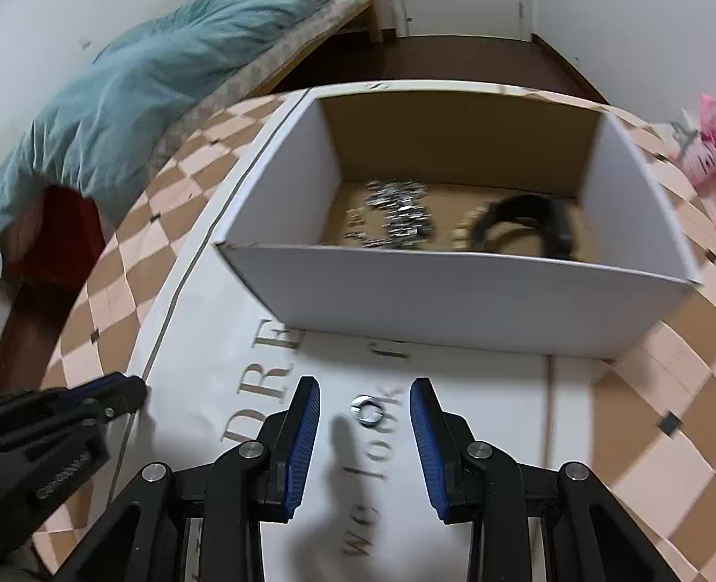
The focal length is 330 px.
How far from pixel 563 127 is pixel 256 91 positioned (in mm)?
631

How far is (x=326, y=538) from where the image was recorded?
0.369 feet

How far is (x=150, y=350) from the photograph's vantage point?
183mm

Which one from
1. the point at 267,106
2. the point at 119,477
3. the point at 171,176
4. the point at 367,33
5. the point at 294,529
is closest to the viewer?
the point at 294,529

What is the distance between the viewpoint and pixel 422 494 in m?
0.117

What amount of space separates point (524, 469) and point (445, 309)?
0.067 meters

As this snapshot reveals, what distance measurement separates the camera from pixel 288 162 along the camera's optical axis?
15.4 cm

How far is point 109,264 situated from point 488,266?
1.031 feet

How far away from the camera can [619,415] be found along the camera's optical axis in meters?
0.112

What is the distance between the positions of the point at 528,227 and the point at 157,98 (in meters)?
0.468

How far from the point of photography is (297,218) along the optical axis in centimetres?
17.2

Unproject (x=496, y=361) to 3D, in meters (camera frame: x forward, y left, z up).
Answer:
(0.142, -0.065, -0.032)

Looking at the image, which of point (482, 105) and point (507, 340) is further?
point (482, 105)

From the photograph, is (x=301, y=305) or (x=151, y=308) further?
(x=151, y=308)

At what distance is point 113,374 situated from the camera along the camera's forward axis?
157mm

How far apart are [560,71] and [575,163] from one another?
1.842 meters

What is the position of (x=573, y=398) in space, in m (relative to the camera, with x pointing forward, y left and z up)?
(0.124, -0.100, -0.049)

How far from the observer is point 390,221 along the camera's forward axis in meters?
0.195

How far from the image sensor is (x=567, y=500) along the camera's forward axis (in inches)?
1.97

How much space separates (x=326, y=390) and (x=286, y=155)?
0.381ft

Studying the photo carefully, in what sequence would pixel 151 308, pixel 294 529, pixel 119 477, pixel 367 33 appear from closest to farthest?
pixel 294 529, pixel 119 477, pixel 151 308, pixel 367 33

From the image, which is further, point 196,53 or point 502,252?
point 196,53

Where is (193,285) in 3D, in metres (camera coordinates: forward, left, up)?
(0.206, 0.112, 0.004)
